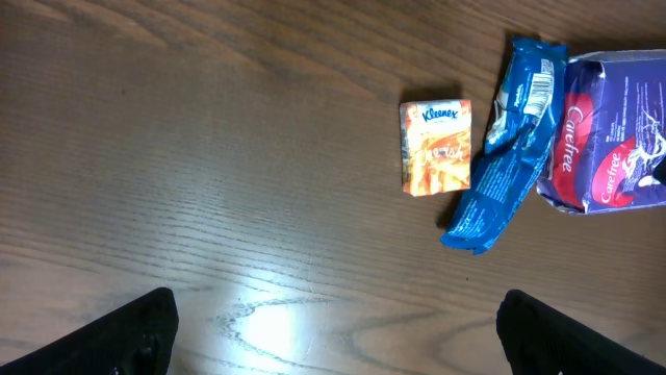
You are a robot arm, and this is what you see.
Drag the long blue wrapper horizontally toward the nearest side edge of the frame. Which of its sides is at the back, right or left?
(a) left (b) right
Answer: a
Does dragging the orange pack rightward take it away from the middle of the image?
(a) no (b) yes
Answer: b
